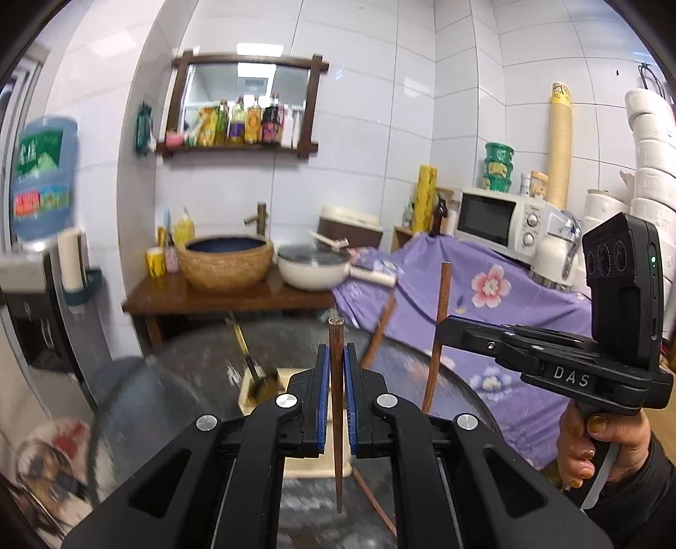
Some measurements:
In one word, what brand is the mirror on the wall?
Unknown

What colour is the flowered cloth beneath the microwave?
Purple

How far from the camera would you say the wooden stand at x=228, y=300 is?
820 millimeters

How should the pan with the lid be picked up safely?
By its handle, keeping it level and the lid on

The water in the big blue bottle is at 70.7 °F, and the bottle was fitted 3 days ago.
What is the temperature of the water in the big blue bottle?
70.7 °F

